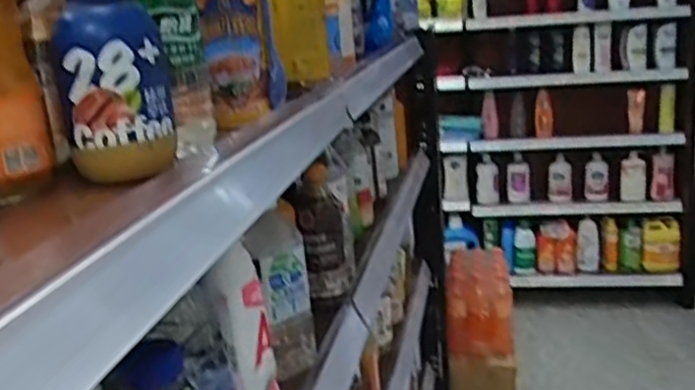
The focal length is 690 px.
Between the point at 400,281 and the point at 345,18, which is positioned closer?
the point at 345,18

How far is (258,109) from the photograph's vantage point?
0.610 meters

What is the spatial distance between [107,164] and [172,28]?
110 millimetres

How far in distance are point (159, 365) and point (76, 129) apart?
0.157m

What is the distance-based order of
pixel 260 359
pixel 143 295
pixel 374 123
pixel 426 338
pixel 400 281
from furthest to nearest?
pixel 426 338 > pixel 400 281 > pixel 374 123 > pixel 260 359 > pixel 143 295

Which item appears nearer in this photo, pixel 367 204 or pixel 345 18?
pixel 345 18

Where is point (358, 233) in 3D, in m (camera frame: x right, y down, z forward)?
(0.018, 0.062, 1.134)

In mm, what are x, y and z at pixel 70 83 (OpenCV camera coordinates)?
(-166, -67, 422)

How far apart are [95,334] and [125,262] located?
0.049 m

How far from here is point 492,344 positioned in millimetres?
2102

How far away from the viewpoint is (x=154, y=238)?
1.219 ft

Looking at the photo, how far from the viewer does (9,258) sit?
0.398 meters

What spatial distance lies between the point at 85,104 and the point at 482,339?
1.837 meters

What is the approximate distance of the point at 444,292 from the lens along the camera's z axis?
211.8 cm

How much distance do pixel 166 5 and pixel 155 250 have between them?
0.196m

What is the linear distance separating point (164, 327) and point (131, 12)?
24.8cm

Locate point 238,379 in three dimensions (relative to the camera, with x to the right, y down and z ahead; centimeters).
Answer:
(-9.3, 15.8, 60.3)

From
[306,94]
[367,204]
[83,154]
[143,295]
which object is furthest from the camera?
[367,204]

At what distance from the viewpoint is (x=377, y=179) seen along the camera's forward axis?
1309mm

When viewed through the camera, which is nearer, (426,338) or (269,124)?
(269,124)

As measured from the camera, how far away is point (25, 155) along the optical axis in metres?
0.421

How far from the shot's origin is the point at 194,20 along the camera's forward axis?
0.492 meters

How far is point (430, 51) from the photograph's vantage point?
1.829 meters
